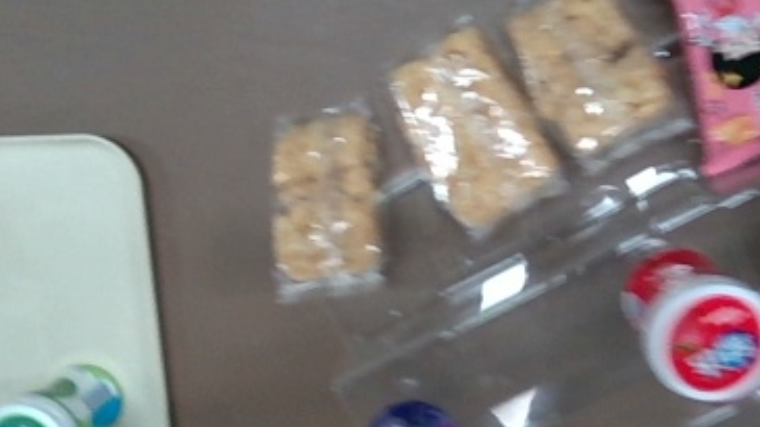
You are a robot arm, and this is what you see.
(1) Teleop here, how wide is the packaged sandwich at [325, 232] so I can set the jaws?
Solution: around 6.0 centimeters
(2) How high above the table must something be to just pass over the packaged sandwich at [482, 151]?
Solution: around 5.6 centimeters
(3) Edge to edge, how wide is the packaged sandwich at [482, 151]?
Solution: around 7.0 centimeters
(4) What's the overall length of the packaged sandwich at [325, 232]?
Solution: around 11.0 centimeters
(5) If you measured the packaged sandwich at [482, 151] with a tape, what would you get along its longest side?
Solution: around 10.7 centimeters
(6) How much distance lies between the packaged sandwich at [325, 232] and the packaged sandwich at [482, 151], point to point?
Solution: around 10.2 centimeters
